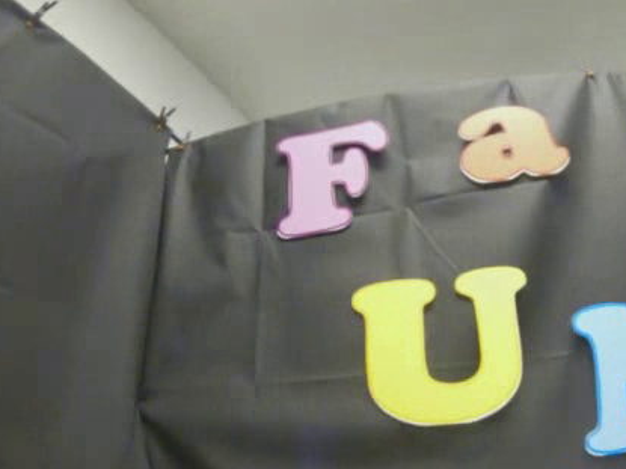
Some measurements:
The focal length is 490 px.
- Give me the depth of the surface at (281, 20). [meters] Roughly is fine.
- Roughly 2.46 m.
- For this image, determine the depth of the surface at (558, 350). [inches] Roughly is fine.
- I'd say 32 in.
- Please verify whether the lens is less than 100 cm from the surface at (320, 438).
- yes
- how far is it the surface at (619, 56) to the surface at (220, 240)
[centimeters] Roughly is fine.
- I'd say 245 cm.
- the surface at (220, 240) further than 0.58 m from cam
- yes
